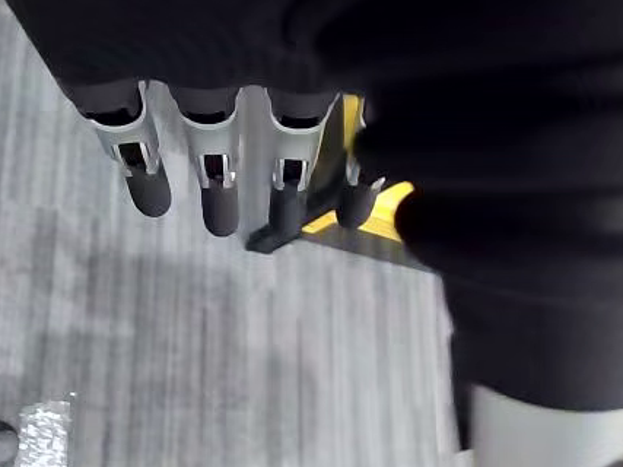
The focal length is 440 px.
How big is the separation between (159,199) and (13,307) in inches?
19.75

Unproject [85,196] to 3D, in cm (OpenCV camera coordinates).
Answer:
(-31.4, -4.9, 62.3)

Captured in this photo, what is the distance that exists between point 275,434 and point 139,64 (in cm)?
67.3

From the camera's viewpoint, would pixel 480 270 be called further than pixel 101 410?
No

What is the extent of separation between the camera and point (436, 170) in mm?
65

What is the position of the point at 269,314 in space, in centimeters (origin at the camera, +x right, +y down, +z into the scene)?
(-7.1, 13.4, 71.5)

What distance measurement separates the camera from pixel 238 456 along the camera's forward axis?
625 mm

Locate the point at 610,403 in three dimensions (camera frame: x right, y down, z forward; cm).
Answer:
(6.2, 3.6, 9.0)

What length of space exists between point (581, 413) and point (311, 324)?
672 millimetres

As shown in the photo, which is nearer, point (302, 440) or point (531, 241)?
point (531, 241)

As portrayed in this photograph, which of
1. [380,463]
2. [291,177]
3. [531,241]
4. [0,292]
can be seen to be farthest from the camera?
[380,463]

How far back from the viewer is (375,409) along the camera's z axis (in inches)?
30.91

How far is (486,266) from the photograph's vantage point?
71mm

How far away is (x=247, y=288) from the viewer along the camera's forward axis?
0.706 meters

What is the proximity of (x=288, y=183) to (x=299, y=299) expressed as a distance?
0.607 m

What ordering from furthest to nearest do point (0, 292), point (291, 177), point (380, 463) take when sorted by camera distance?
point (380, 463) > point (0, 292) > point (291, 177)

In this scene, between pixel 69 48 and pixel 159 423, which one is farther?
pixel 159 423

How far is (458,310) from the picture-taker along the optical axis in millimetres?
98

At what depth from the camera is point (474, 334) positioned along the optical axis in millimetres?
98

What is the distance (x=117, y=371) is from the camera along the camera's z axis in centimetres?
57.6

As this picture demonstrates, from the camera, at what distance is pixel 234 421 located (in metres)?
0.636

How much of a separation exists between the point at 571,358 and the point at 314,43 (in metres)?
0.074

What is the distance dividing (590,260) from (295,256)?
0.716 meters
